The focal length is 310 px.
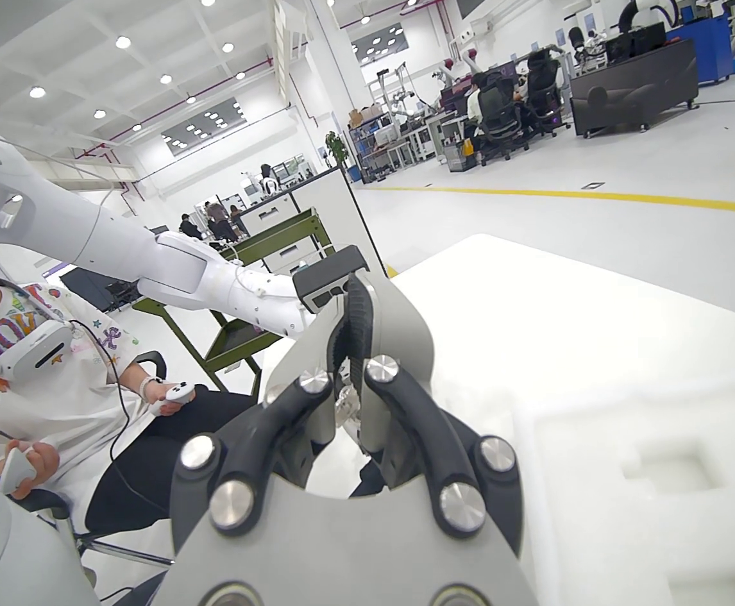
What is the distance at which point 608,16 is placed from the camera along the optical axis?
282.8 centimetres

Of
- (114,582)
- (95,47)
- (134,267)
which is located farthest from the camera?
(95,47)

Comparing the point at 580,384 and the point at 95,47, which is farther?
the point at 95,47

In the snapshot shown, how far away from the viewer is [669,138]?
226.2 centimetres

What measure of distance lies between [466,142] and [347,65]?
220.9 centimetres

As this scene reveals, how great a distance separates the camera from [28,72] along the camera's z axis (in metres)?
2.938

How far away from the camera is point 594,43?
9.697 ft

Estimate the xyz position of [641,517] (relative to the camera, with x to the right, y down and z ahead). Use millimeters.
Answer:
(179, 140, 190)

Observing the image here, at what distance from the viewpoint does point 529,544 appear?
0.653 ft

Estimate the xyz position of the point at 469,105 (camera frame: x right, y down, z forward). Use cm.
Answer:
(117.9, -233.0, 352.6)

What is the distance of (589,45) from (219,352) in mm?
4562

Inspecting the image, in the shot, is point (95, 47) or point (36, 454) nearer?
point (36, 454)

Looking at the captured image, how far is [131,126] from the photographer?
16.291 feet

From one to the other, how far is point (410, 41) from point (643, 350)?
700.6 cm

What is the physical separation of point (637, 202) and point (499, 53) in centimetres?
494.6

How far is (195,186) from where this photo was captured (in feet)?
17.462

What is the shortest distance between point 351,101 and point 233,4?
76.72 inches

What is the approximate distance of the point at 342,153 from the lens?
17.396 feet

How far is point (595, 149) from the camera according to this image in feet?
9.012

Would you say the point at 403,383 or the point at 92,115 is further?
the point at 92,115

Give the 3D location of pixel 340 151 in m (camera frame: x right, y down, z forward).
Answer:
(-0.530, -2.647, 5.285)

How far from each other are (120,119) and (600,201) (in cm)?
695.2

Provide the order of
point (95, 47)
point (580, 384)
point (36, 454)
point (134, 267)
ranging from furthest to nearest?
point (95, 47), point (36, 454), point (134, 267), point (580, 384)
